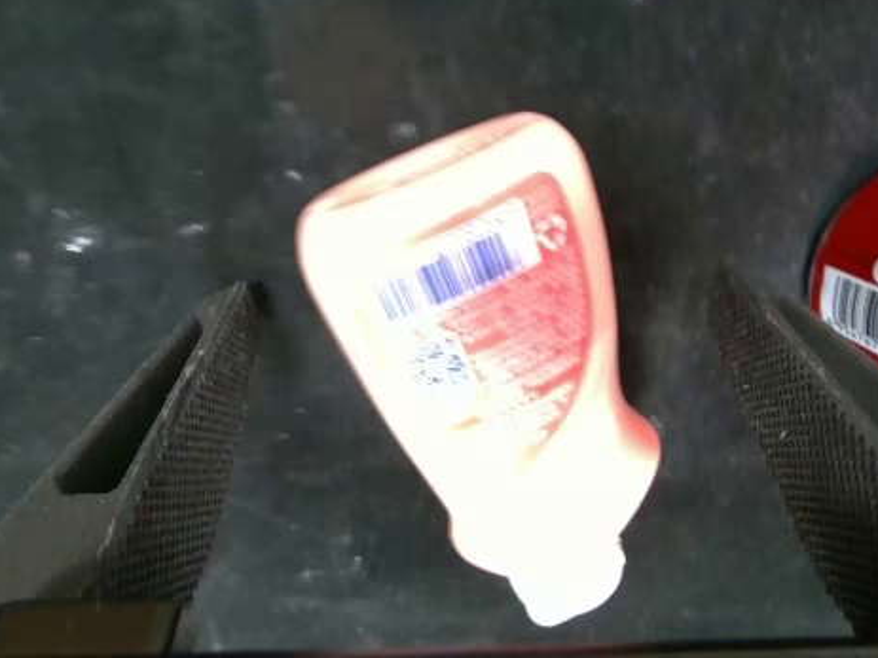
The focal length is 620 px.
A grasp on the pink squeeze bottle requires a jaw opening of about 4.9 cm.
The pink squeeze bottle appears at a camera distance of 11.6 cm.
